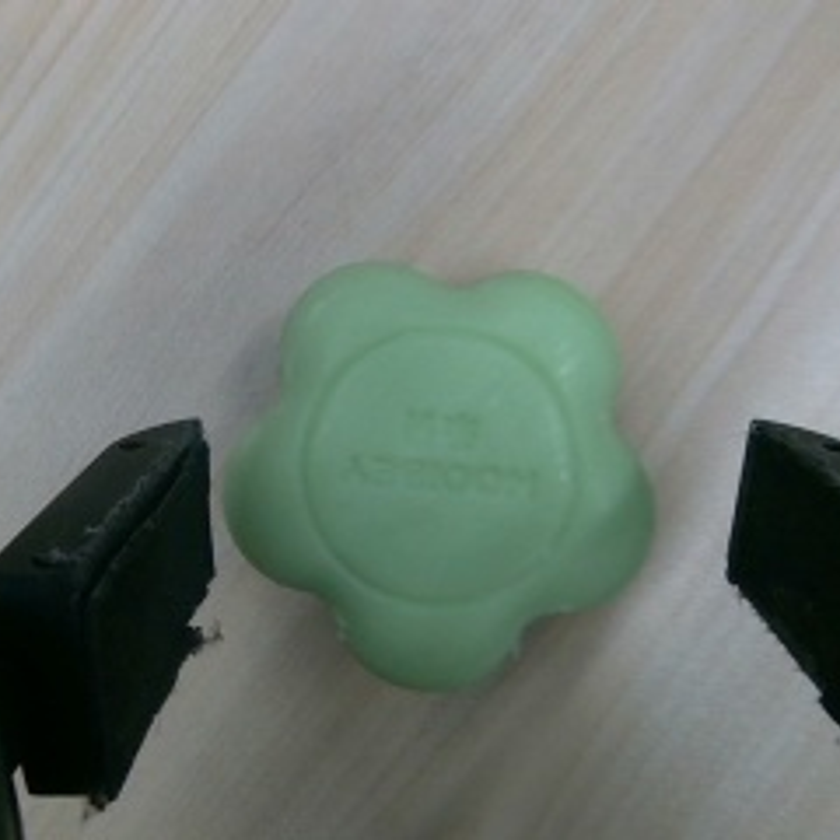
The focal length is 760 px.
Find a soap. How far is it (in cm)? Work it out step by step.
Location: (439, 495)
Opposite edges: (292, 320), (607, 598)
Apparent span = √((607 − 292)² + (598 − 320)²) = 420 px
Real span ≈ 6.1 cm
Distance = focal length × real span / apparent span = 760 × 6.1 / 420 = 11.0 cm
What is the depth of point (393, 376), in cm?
10.7
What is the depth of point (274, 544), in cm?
11.0
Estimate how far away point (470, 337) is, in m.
0.107
